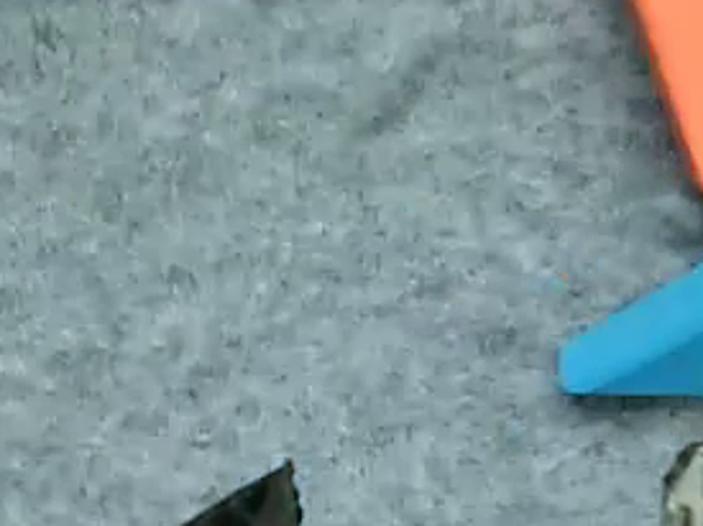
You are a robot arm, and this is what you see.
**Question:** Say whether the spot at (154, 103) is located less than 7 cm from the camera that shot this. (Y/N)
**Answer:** N.

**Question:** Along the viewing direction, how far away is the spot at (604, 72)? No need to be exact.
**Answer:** The depth is 14 cm.

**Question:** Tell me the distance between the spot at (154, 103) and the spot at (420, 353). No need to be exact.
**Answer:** Around 5 cm.

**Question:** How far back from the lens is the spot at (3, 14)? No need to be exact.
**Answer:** It's roughly 15 cm from the lens.

